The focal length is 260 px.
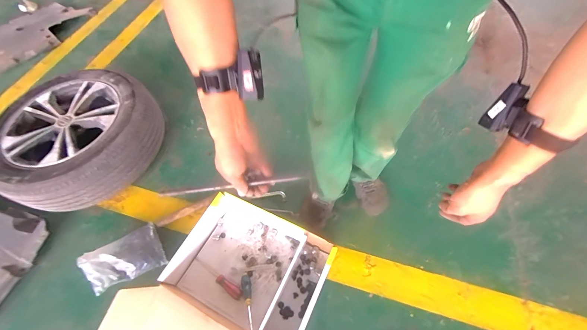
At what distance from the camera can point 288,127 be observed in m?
1.22

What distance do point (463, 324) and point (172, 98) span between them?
147.2cm

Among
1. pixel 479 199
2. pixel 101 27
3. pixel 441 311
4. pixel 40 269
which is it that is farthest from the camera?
pixel 101 27

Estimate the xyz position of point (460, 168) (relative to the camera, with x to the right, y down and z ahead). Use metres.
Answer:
(0.665, 0.013, 1.048)

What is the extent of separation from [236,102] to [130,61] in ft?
4.89

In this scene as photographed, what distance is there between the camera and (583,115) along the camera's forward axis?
0.945 ft

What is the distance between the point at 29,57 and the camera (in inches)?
62.95

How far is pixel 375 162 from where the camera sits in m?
0.84

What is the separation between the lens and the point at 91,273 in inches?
32.59

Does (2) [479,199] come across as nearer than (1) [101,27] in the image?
Yes

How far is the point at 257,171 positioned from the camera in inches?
19.45

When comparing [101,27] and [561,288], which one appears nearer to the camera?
[561,288]

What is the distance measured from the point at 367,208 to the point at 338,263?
21.4 centimetres

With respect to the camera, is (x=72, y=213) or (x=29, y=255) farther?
(x=72, y=213)

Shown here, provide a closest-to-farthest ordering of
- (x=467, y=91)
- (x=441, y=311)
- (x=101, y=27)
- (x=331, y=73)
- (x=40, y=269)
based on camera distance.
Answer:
(x=331, y=73) → (x=441, y=311) → (x=40, y=269) → (x=467, y=91) → (x=101, y=27)

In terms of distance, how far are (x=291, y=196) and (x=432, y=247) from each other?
517mm

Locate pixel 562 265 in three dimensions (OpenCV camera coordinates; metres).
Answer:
(0.855, 0.318, 0.838)

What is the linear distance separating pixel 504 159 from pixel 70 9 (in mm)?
2600

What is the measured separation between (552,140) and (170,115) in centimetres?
133.4

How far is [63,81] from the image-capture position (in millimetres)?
1114

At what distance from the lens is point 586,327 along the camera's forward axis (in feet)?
2.46

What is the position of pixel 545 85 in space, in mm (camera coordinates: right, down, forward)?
(294, -93, 306)

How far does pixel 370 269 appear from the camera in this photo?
0.86m
